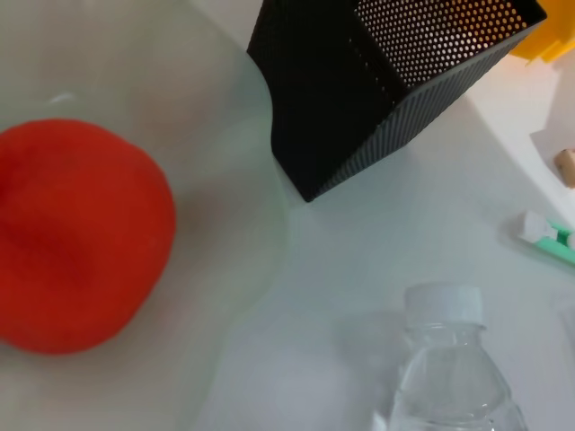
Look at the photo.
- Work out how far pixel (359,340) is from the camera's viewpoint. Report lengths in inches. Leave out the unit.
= 10.3
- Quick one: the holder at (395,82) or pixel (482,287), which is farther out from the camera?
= pixel (482,287)
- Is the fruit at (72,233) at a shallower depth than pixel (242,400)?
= Yes
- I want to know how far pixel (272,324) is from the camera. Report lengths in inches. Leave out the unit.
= 10.0
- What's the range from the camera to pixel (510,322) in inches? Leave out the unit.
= 11.1
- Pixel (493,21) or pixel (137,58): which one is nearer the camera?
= pixel (493,21)
